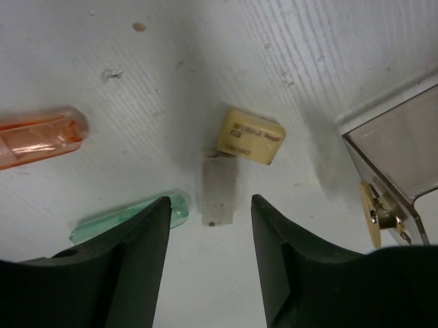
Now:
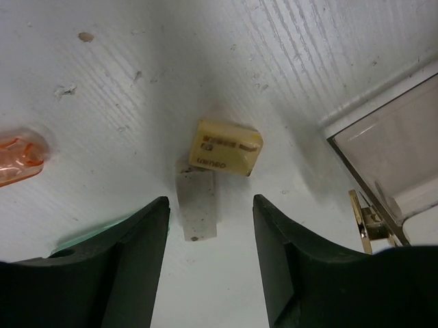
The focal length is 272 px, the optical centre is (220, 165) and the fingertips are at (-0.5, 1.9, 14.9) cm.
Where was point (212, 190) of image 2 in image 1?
[235, 177]
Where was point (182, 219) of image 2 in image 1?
[202, 204]
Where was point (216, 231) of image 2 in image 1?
[232, 219]
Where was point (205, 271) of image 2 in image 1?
[217, 259]
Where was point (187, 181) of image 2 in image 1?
[212, 166]
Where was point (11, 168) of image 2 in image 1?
[53, 143]
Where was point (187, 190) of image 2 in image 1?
[211, 175]
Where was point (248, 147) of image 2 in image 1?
[272, 136]
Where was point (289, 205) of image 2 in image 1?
[302, 198]
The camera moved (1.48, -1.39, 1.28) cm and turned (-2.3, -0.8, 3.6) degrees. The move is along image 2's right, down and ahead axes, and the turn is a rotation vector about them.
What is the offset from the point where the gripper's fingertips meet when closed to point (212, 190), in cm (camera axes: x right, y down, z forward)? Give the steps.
Same point in image 1: (235, 177)
Lens distortion: small
With the camera's turn undone = (235, 177) rotated by (2.3, 0.8, -3.6) degrees = (239, 165)
Disparity in x = 239 - 212 = 27 px
Pixels from centre = 239 - 220 = 19 px
Depth = (focal length × move right - pixels from centre × move ahead) / disparity = (272 × 1.48 - 19 × 1.28) / 27 = (402.56 - 24.32) / 27 = 378.24 / 27 = 14.0 cm
Right of the camera = (x - centre x) × depth / focal length = (212 - 220) × 14.0 / 272 = -0.4 cm
Down from the camera = (y - centre y) × depth / focal length = (190 - 165) × 14.0 / 272 = 1.3 cm
Offset = (right, down, depth) - fingertips = (-0.4, 1.3, 14.0) - (-0.5, 1.9, 14.9) = (0.1, -0.6, -0.9) cm
Between the fingers? maybe
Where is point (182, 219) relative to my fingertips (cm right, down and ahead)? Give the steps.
Same point in image 1: (202, 204)
Lens distortion: small
With the camera's turn undone = (202, 204) rotated by (2.3, 0.8, -3.6) degrees = (208, 194)
Disparity in x = 208 - 182 = 26 px
Pixels from centre = 208 - 220 = -12 px
Depth = (focal length × move right - pixels from centre × move ahead) / disparity = (272 × 1.48 - (-12) × 1.28) / 26 = (402.56 - (-15.36)) / 26 = 417.92 / 26 = 16.1 cm
Right of the camera = (x - centre x) × depth / focal length = (182 - 220) × 16.1 / 272 = -2.2 cm
Down from the camera = (y - centre y) × depth / focal length = (219 - 165) × 16.1 / 272 = 3.2 cm
Offset = (right, down, depth) - fingertips = (-2.2, 3.2, 16.1) - (-0.5, 1.9, 14.9) = (-1.7, 1.3, 1.2) cm
Between the fingers? maybe
